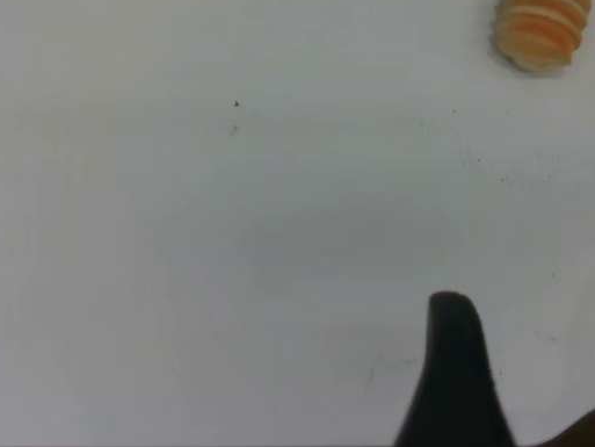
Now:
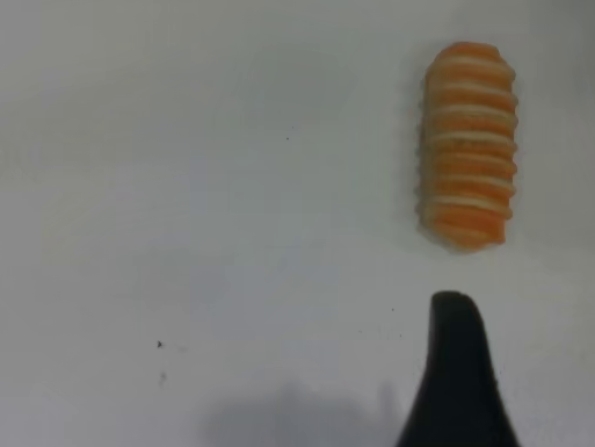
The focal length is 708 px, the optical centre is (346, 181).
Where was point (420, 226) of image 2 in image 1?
[490, 52]
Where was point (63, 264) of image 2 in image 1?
[162, 32]
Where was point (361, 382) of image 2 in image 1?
[414, 165]
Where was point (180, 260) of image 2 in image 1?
[265, 45]
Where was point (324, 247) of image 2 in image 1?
[397, 55]
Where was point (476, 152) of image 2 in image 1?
out of view
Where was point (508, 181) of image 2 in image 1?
[584, 11]
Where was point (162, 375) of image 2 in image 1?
[233, 130]
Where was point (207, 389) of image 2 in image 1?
[270, 147]
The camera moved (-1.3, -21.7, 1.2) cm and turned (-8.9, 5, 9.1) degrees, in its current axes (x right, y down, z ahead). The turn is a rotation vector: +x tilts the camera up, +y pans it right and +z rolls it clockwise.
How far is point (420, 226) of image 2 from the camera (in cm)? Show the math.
Same point in image 1: (490, 52)
Lens distortion: small
With the camera's turn undone = (490, 52) rotated by (8.9, -5, -9.1) degrees = (400, -80)
Parallax in y = -80 - 226 = -306 px
Pixels from centre = -80 - 181 = -261 px
Depth = (focal length * move down - pixels from centre * move ahead) / parallax = (708 * (-21.7) - (-261) * 1.2) / (-306) = (-15363.6 - (-313.2)) / (-306) = -15050.4 / (-306) = 49.2 cm
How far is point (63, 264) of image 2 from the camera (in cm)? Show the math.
Same point in image 1: (162, 32)
Lens distortion: small
With the camera's turn undone = (162, 32) rotated by (8.9, -5, -9.1) degrees = (52, -54)
Parallax in y = -54 - 264 = -318 px
Pixels from centre = -54 - 181 = -235 px
Depth = (focal length * move down - pixels from centre * move ahead) / parallax = (708 * (-21.7) - (-235) * 1.2) / (-318) = (-15363.6 - (-282)) / (-318) = -15081.6 / (-318) = 47.4 cm
